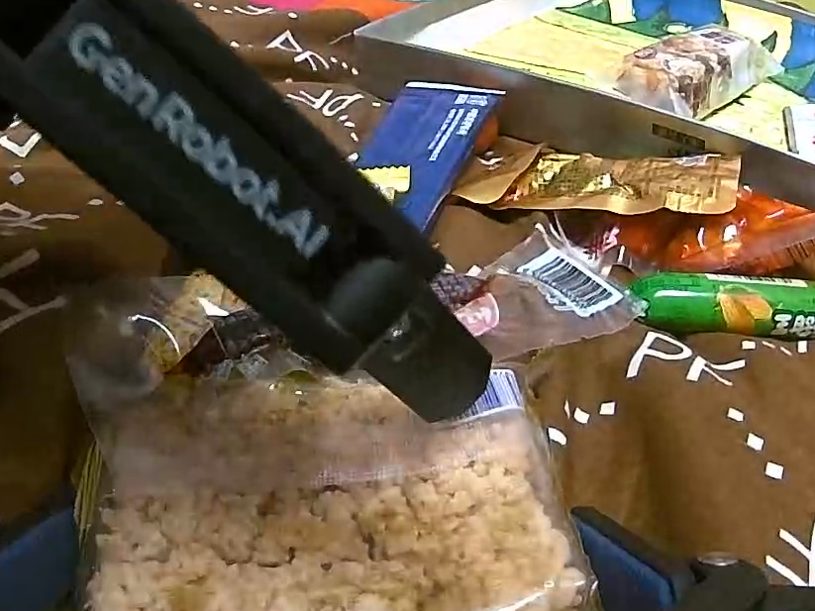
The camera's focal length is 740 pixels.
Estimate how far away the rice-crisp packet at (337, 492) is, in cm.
13.1
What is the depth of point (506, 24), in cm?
44.7
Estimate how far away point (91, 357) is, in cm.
15.9
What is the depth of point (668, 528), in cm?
13.9
